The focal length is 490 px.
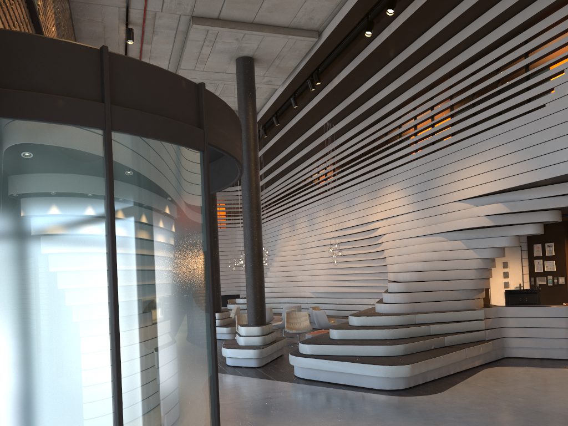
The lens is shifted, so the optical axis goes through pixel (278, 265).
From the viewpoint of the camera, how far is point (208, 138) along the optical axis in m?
2.85

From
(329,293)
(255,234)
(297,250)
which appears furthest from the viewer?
(297,250)

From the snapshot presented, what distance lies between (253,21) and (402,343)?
606cm

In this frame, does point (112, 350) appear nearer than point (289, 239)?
Yes

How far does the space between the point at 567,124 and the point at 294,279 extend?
35.7 feet

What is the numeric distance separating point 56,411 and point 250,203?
302 inches

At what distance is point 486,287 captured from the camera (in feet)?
28.9

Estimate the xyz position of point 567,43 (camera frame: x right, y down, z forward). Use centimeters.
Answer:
(401, -308, 677)

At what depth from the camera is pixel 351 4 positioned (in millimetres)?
7897

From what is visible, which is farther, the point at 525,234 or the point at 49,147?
the point at 525,234

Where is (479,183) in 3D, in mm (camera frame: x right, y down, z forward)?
(3452, -1407, 8389)

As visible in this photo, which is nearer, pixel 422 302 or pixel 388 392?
pixel 388 392

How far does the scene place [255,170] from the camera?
9614 mm

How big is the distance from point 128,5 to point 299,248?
10.0 metres

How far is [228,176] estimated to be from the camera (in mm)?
4155

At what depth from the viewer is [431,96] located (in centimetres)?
964

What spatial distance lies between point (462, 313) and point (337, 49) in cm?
559

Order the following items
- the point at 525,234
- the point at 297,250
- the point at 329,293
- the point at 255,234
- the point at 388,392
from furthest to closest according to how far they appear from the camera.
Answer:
1. the point at 297,250
2. the point at 329,293
3. the point at 255,234
4. the point at 525,234
5. the point at 388,392

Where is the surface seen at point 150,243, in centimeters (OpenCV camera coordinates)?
(-64, -11, 244)

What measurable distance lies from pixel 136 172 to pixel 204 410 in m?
1.31

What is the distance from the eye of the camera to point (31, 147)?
2123mm

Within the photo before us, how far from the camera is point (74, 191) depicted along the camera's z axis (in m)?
2.20

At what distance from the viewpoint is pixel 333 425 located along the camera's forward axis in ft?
17.5
